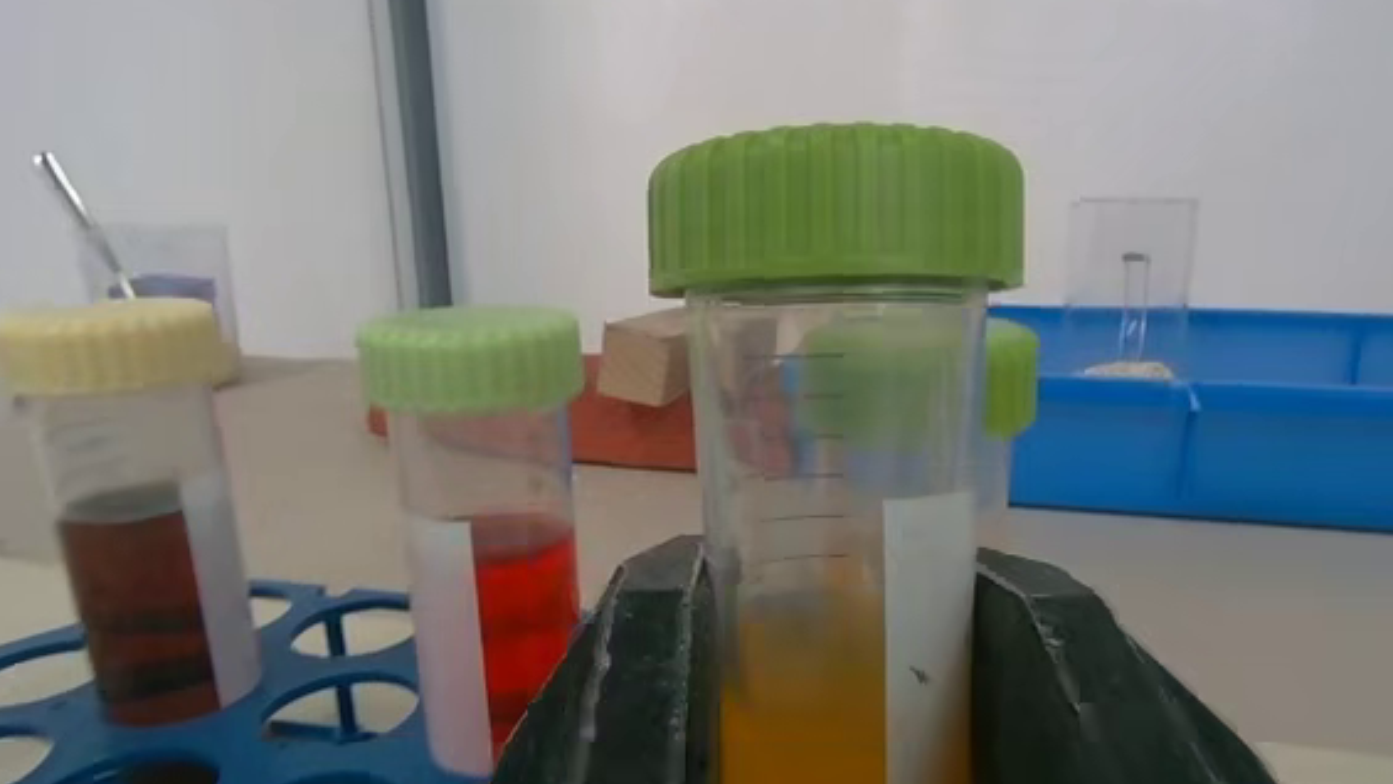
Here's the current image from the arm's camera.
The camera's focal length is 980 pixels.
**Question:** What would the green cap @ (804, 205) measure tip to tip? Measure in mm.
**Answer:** around 31 millimetres

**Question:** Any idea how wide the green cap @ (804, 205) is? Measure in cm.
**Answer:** around 1.1 centimetres

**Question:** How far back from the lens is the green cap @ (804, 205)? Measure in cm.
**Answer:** around 7.3 centimetres

